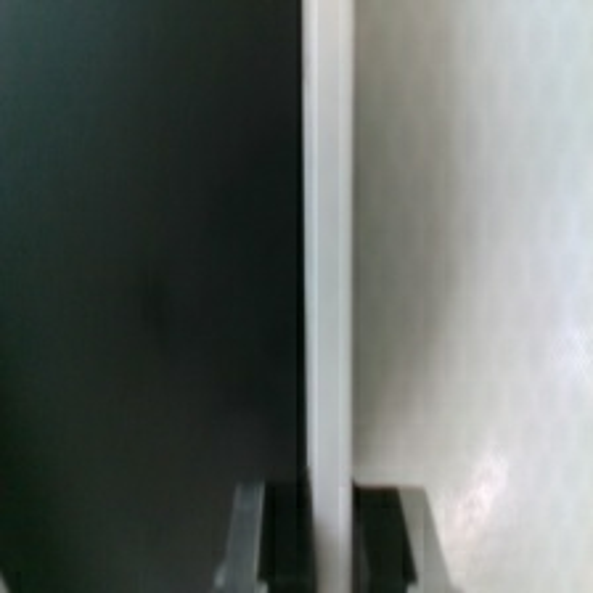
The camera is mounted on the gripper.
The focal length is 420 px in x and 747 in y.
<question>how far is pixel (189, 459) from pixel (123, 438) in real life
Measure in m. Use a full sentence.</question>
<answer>In the real scene, pixel (123, 438) and pixel (189, 459) are separated by 0.017 metres, point to point.</answer>
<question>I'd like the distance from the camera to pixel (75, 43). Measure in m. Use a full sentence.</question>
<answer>In camera coordinates, pixel (75, 43) has a depth of 0.096 metres.</answer>
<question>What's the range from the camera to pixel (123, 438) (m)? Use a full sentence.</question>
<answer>Seen from the camera, pixel (123, 438) lies at a depth of 0.107 metres.</answer>
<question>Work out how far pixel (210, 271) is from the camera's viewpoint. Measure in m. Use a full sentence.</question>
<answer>Pixel (210, 271) sits 0.103 metres from the camera.</answer>
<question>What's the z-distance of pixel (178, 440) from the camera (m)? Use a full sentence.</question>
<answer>The depth of pixel (178, 440) is 0.107 metres.</answer>
